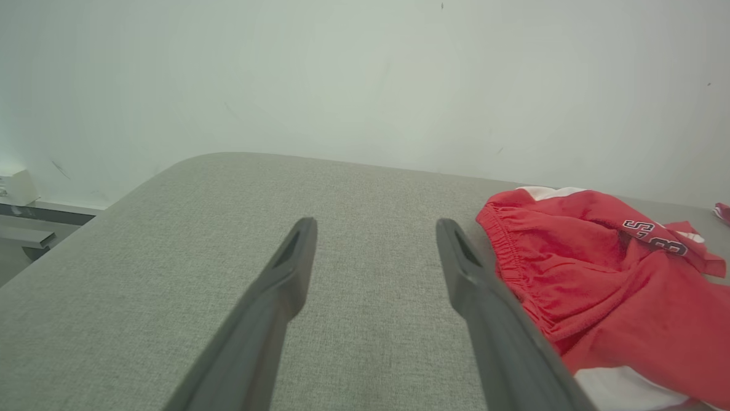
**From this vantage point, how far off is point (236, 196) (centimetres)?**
36.0 centimetres

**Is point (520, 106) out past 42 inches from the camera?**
No

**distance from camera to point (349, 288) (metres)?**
0.245 metres

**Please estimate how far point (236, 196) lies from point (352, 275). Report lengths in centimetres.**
19.2 centimetres

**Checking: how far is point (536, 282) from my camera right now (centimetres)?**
24.1 centimetres

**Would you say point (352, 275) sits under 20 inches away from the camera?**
Yes

